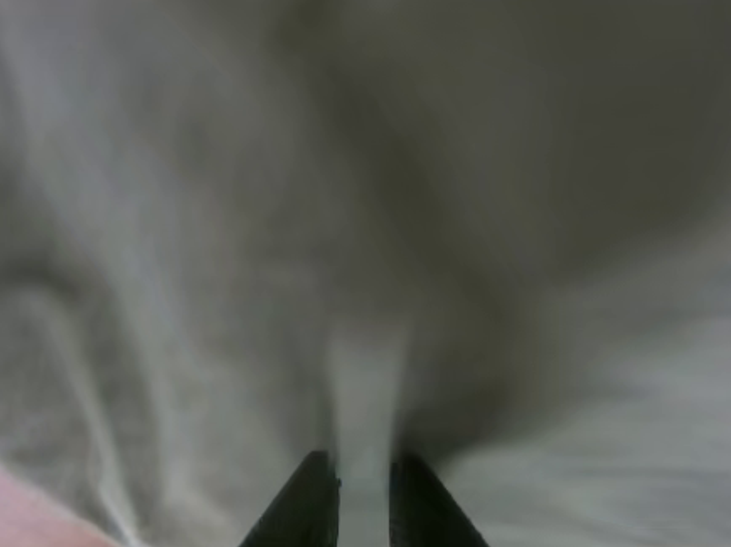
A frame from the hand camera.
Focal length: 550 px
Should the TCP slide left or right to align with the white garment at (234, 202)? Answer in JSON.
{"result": "left"}
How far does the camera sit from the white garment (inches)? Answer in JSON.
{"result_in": 4}
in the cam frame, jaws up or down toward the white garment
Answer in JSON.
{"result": "up"}
